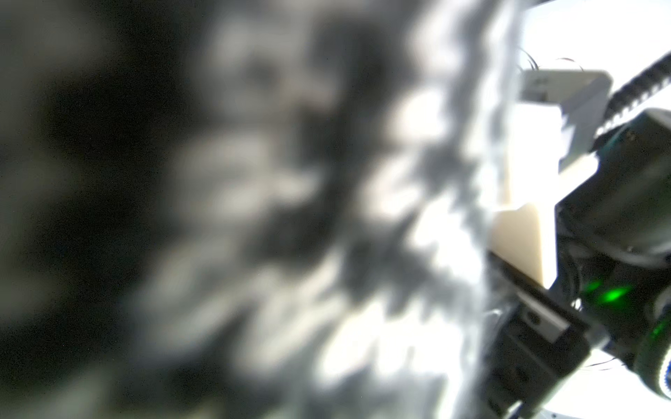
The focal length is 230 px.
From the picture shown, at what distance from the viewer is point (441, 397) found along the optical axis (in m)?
0.082

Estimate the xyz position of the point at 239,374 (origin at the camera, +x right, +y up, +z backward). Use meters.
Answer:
(-0.020, -0.032, -0.049)

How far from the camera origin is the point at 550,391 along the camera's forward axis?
0.099m

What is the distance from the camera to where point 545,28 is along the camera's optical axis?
535 millimetres

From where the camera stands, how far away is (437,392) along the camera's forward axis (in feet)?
0.270

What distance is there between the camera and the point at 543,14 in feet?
1.757

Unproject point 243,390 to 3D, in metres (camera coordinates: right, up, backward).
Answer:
(-0.020, -0.037, -0.052)

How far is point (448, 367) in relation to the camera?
0.234 ft

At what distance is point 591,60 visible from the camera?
1.635 ft

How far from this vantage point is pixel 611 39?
48.2 centimetres

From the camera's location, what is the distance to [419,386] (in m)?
0.080
